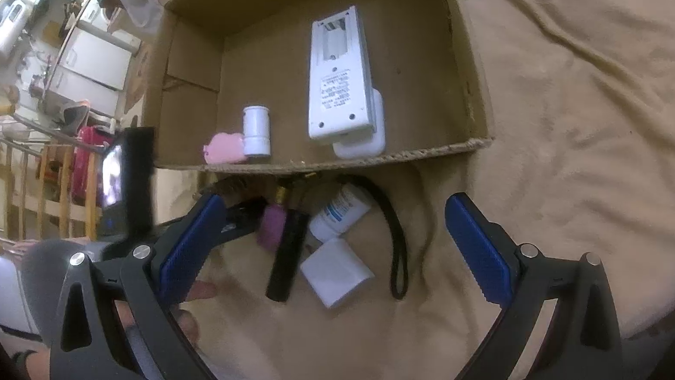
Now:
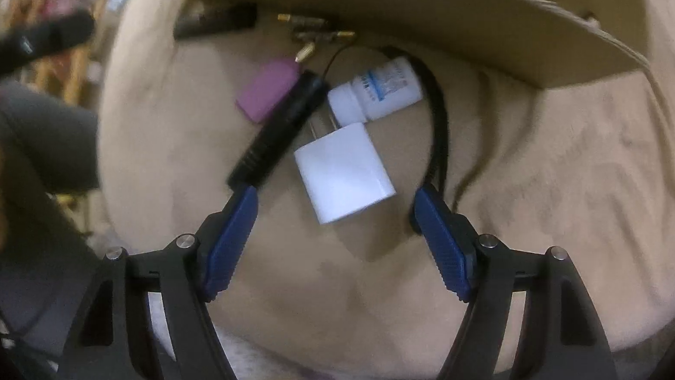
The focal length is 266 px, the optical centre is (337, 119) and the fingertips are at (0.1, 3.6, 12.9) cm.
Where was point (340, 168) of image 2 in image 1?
[331, 270]
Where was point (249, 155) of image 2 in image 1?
[274, 276]
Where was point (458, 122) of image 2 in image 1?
[407, 210]
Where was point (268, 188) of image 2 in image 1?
[294, 295]
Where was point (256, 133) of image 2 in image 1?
[273, 260]
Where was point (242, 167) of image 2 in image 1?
[272, 287]
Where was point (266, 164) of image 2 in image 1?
[287, 279]
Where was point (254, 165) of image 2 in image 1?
[279, 282]
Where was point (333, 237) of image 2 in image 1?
[343, 316]
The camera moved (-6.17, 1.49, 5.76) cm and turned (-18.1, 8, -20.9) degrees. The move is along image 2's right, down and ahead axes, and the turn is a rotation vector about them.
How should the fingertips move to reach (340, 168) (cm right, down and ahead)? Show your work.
Match in image 1: (331, 270)
Lens distortion: too large to triangulate
Depth by eye ≈ 12.9 cm
Right of the camera = (x - centre x) * depth / focal length = (340 - 337) * 12.9 / 266 = 0.1 cm
Down from the camera = (y - centre y) * depth / focal length = (168 - 119) * 12.9 / 266 = 2.4 cm
From the fingertips = (right, down, depth) - fingertips = (0.1, 2.4, 12.9) - (0.1, 3.6, 12.9) = (0.0, -1.2, 0.0) cm
Would the fingertips close on that exact spot? maybe
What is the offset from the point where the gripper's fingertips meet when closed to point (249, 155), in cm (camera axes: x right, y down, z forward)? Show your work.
Match in image 1: (274, 276)
Lens distortion: too large to triangulate
Depth by eye ≈ 15.1 cm
Right of the camera ≈ -5.2 cm
Down from the camera ≈ 2.1 cm
From the fingertips = (right, down, depth) - fingertips = (-5.2, 2.1, 15.1) - (0.1, 3.6, 12.9) = (-5.3, -1.5, 2.2) cm
Would the fingertips close on that exact spot? no
